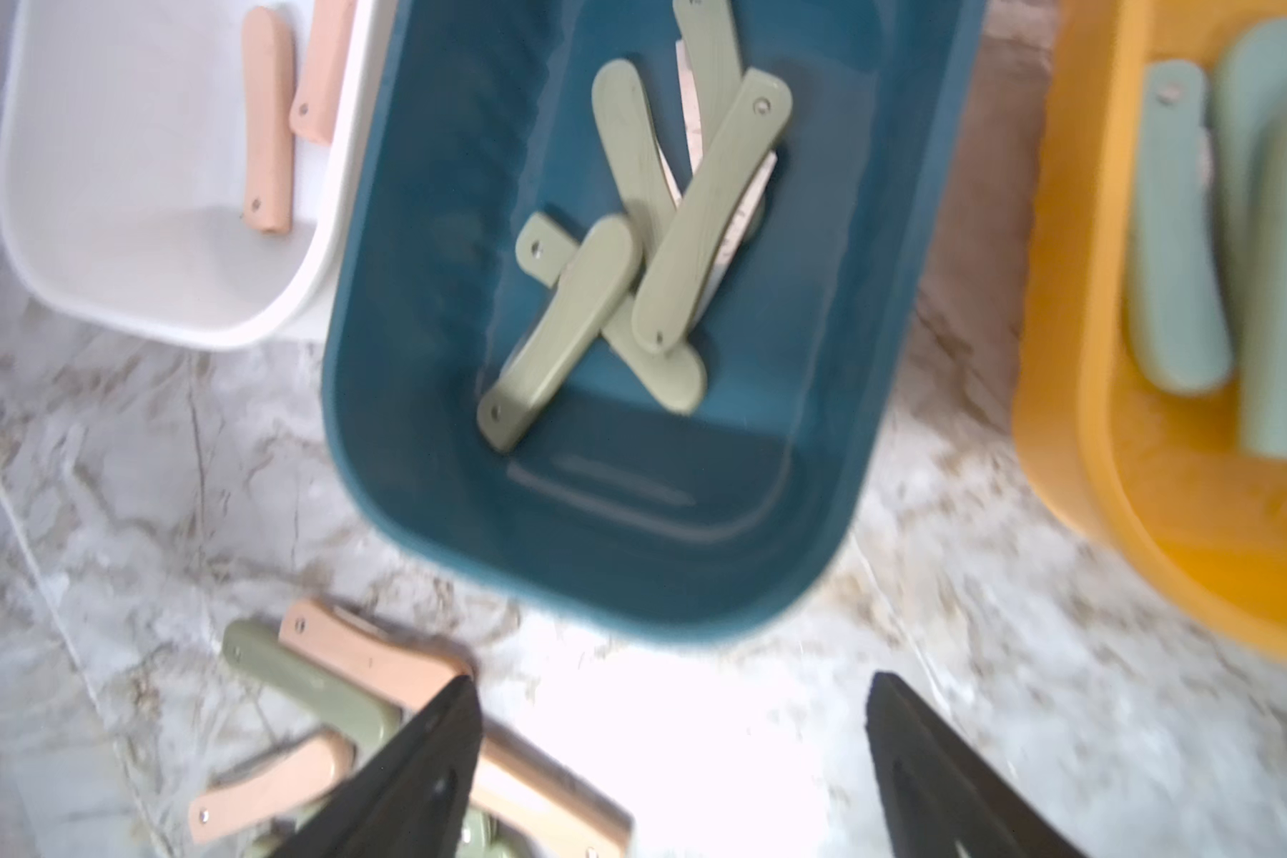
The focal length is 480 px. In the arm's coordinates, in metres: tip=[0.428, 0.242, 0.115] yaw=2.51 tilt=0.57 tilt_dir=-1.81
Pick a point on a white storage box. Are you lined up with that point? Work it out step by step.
White storage box: pixel (131, 242)
Spot straight below the gripper: (706, 643)
Error right in the image: about -0.264 m
Error up in the image: about 0.132 m
Image right, in the arm's axes = (cos(yaw), sin(yaw)) = (cos(2.51), sin(2.51)) = (-0.807, 0.590)
Image up, in the arm's axes = (-sin(yaw), cos(yaw)) = (-0.590, -0.807)
Move = error right * image right + error up * image up = -0.264 * (-0.807, 0.590) + 0.132 * (-0.590, -0.807) = (0.135, -0.262) m
Goal = tip + move = (0.428, 0.242) + (0.135, -0.262) = (0.563, -0.020) m
Length of the move = sqrt(0.135^2 + (-0.262)^2) = 0.295 m
Lined up (within 0.02 m)? 0.295 >= 0.02, so no
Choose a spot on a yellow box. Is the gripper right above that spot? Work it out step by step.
Yellow box: pixel (1246, 534)
Spot straight below the gripper: (706, 643)
Error right in the image: about 0.160 m
Error up in the image: about 0.023 m
Image right, in the arm's axes = (cos(yaw), sin(yaw)) = (cos(2.51), sin(2.51)) = (-0.807, 0.590)
Image up, in the arm's axes = (-sin(yaw), cos(yaw)) = (-0.590, -0.807)
Move = error right * image right + error up * image up = 0.160 * (-0.807, 0.590) + 0.023 * (-0.590, -0.807) = (-0.143, 0.076) m
Goal = tip + move = (0.428, 0.242) + (-0.143, 0.076) = (0.285, 0.318) m
Length of the move = sqrt((-0.143)^2 + 0.076^2) = 0.162 m
Lined up (within 0.02 m)? 0.162 >= 0.02, so no
